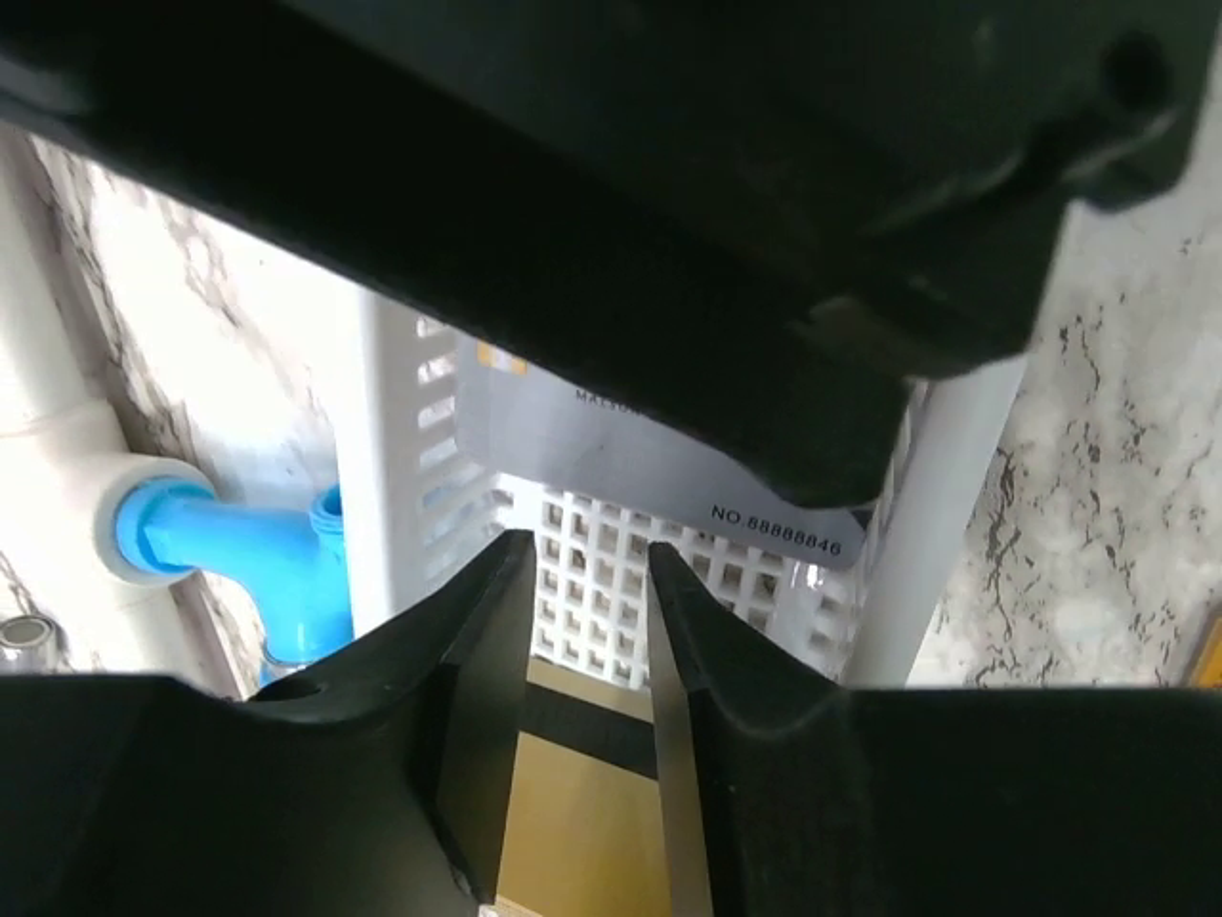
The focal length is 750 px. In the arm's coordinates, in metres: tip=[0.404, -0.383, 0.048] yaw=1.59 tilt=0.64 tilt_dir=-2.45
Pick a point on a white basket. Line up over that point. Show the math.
White basket: pixel (422, 507)
Spot straight below the gripper: (628, 518)
Gap right in the picture ≈ -0.036 m
Gap up in the picture ≈ 0.007 m
Picture right, in the arm's axes = (cos(yaw), sin(yaw)) = (cos(1.59), sin(1.59)) = (-0.019, 1.000)
Picture up, in the arm's axes = (-sin(yaw), cos(yaw)) = (-1.000, -0.019)
Move = gap right × picture right + gap up × picture up = -0.036 × (-0.019, 1.000) + 0.007 × (-1.000, -0.019) = (-0.006, -0.036) m
New position = tip + move = (0.404, -0.383) + (-0.006, -0.036) = (0.398, -0.419) m
Length of the move = √((-0.006)² + (-0.036)²) = 0.036 m
Lined up before the move (within 0.02 m)? 0.036 ≥ 0.02, so no
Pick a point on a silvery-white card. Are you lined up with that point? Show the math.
Silvery-white card: pixel (537, 428)
Spot straight below the gripper: (628, 518)
Gap right in the picture ≈ -0.020 m
Gap up in the picture ≈ 0.020 m
Picture right, in the arm's axes = (cos(yaw), sin(yaw)) = (cos(1.59), sin(1.59)) = (-0.019, 1.000)
Picture up, in the arm's axes = (-sin(yaw), cos(yaw)) = (-1.000, -0.019)
Move = gap right × picture right + gap up × picture up = -0.020 × (-0.019, 1.000) + 0.020 × (-1.000, -0.019) = (-0.020, -0.020) m
New position = tip + move = (0.404, -0.383) + (-0.020, -0.020) = (0.384, -0.403) m
Length of the move = √((-0.020)² + (-0.020)²) = 0.028 m
Lined up (within 0.02 m)? 0.028 ≥ 0.02, so no
